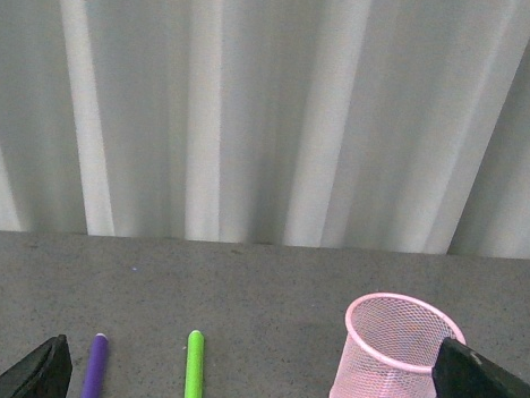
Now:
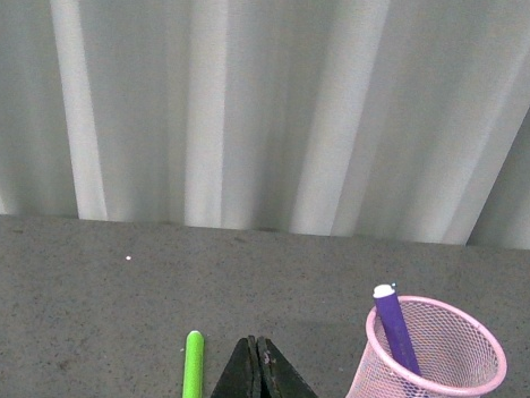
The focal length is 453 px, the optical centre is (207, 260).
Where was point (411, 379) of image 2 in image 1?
[383, 360]
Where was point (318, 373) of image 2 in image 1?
[307, 367]
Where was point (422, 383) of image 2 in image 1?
[392, 363]
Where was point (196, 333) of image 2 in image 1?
[197, 333]
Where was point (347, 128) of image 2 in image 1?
[331, 149]
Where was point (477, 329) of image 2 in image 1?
[442, 319]
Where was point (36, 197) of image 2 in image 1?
[49, 215]
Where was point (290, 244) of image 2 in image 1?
[283, 255]
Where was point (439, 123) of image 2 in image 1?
[416, 143]
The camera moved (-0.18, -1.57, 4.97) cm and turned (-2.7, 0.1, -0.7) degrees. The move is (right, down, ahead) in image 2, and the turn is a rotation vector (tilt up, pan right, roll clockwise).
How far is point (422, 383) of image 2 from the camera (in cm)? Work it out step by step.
Match in image 1: (392, 363)
Lens distortion: small
With the camera's turn undone = (392, 363) rotated by (2.7, -0.1, 0.7) degrees = (388, 343)
Parallax in y = 343 - 383 = -40 px
Pixels from centre = 343 - 260 = 83 px
Depth = (focal length * move down - pixels from centre * move ahead) / parallax = (453 * (-1.57) - 83 * 4.97) / (-40) = (-711.21 - 412.51) / (-40) = -1123.72 / (-40) = 28.1 cm
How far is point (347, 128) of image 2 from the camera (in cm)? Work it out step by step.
Match in image 1: (331, 149)
Lens distortion: small
With the camera's turn undone = (331, 149) rotated by (2.7, -0.1, 0.7) degrees = (333, 128)
Parallax in x = 333 - 347 = -14 px
Pixels from centre = 333 - 207 = 126 px
Depth = (focal length * move right - pixels from centre * move ahead) / parallax = (453 * (-0.18) - 126 * 4.97) / (-14) = (-81.54 - 626.22) / (-14) = -707.76 / (-14) = 50.6 cm
